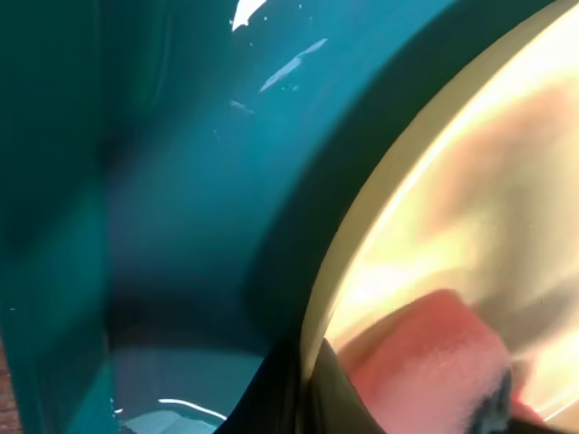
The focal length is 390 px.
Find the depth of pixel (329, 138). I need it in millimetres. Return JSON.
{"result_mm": 76}
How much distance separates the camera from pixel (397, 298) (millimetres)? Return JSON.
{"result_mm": 100}
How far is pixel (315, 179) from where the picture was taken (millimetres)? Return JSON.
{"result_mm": 79}
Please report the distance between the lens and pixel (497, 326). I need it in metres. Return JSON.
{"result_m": 0.126}
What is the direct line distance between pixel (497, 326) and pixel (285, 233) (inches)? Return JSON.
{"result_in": 3.5}
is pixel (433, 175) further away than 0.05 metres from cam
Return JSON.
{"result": true}
